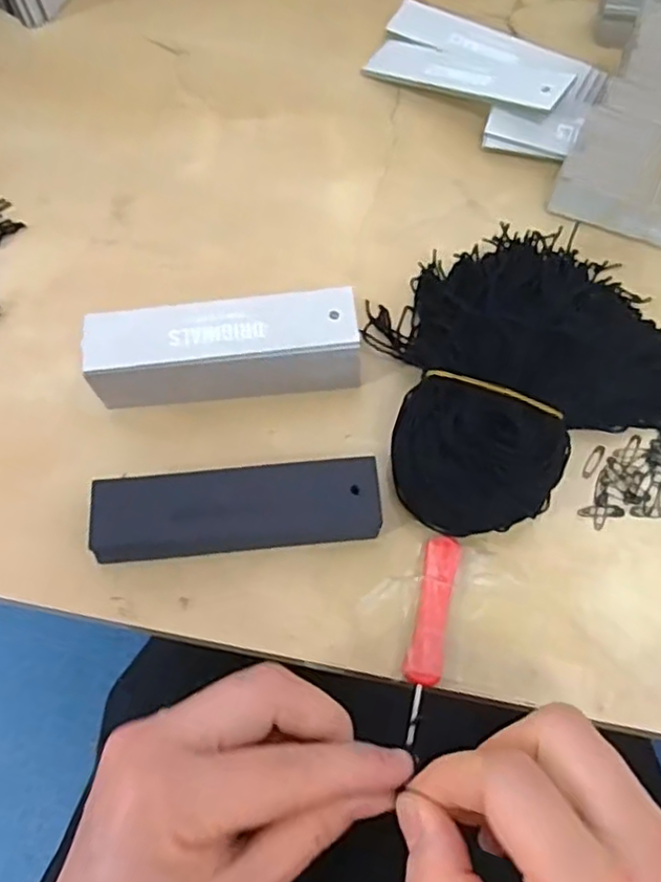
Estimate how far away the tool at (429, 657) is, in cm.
30.2
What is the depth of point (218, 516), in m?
0.302
